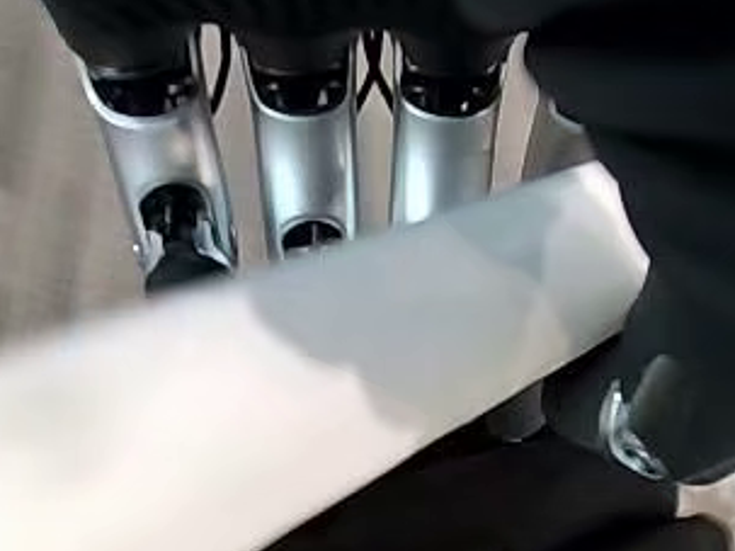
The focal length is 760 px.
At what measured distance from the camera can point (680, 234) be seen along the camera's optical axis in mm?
64

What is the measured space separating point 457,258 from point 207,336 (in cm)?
3.6

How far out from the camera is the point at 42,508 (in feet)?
0.245

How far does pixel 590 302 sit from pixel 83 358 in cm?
7.0

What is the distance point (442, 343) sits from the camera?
0.327 ft

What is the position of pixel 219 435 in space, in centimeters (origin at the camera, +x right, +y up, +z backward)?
(-1.7, -1.8, -8.4)

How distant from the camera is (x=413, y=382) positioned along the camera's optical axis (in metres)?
0.097

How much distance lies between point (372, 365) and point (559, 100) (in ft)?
0.137

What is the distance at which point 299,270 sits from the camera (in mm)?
96

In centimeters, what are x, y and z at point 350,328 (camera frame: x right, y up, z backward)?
(-0.2, -0.7, -9.4)

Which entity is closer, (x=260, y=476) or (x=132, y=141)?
(x=260, y=476)

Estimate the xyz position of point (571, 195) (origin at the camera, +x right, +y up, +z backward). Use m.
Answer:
(0.030, 0.012, -0.113)

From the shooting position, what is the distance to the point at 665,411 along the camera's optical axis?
0.297ft

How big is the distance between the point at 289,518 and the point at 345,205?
0.237ft

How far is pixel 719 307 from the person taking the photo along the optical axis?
2.70 inches

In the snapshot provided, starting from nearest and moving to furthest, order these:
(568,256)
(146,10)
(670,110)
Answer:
(670,110) → (146,10) → (568,256)

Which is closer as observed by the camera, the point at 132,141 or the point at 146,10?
the point at 146,10

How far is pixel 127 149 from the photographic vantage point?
0.123 meters

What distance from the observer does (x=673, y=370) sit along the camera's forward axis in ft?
0.273

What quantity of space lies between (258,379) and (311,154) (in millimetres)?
61

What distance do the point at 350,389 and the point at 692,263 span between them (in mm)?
44

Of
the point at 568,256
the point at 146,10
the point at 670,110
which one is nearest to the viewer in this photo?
the point at 670,110

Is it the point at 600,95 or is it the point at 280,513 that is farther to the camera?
the point at 280,513
